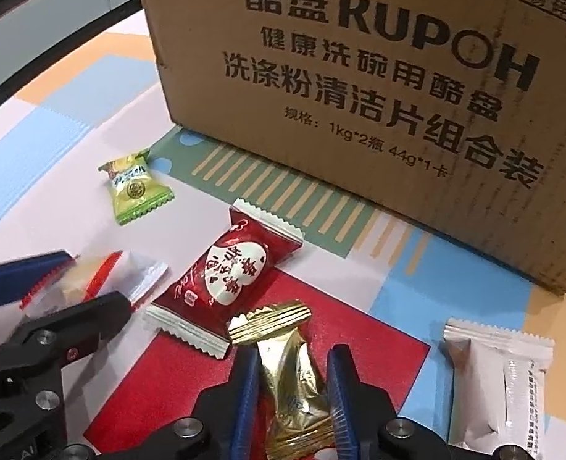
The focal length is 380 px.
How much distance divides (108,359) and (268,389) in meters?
0.072

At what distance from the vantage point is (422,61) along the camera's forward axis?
10.6cm

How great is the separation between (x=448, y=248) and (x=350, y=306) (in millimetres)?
54

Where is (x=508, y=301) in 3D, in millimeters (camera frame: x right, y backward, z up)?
(98, -142, -30)

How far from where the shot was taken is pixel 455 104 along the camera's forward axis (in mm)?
110

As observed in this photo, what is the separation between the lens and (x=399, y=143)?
0.137 m

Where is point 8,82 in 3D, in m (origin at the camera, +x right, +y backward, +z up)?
(-0.842, -0.884, 0.468)

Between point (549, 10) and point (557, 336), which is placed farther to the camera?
point (557, 336)

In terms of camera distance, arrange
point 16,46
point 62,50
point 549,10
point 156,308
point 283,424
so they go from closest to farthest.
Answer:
point 549,10
point 283,424
point 156,308
point 16,46
point 62,50

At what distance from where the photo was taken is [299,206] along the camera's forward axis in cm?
17.9

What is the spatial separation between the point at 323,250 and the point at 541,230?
92mm

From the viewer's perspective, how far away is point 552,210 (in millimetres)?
113

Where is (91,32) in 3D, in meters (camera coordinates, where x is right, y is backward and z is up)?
(-0.659, -1.062, 0.687)

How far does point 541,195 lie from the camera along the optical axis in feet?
0.367

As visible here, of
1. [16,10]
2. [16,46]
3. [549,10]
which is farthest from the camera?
[16,46]

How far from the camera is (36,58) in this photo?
929 millimetres

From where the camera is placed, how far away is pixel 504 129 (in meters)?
0.105

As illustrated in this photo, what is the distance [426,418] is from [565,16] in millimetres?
137

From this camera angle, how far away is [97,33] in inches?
42.67

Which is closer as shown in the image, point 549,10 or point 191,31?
point 549,10

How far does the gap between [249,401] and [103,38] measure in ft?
1.327

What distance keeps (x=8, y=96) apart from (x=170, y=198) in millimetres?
1150

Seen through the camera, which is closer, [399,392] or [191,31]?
[399,392]
